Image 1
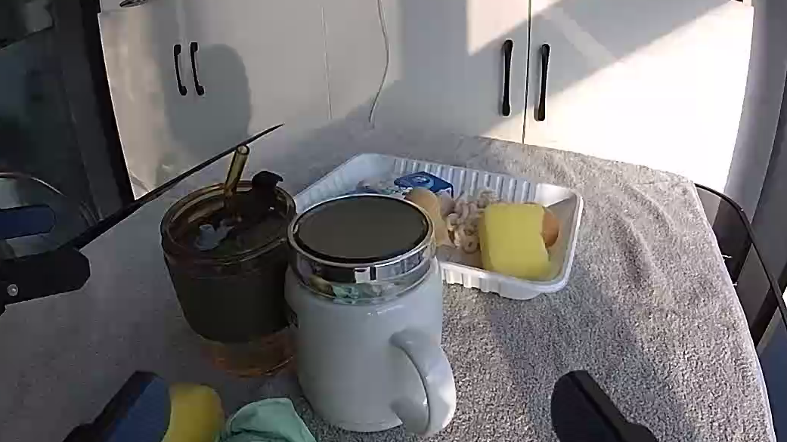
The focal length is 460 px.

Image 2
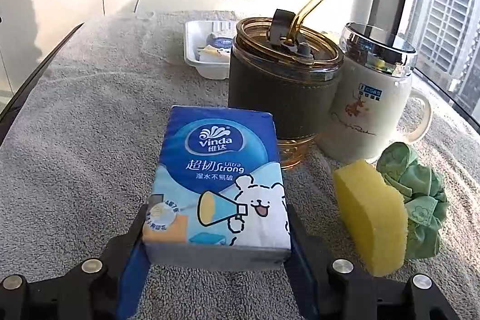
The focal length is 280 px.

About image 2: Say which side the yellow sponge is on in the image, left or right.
right
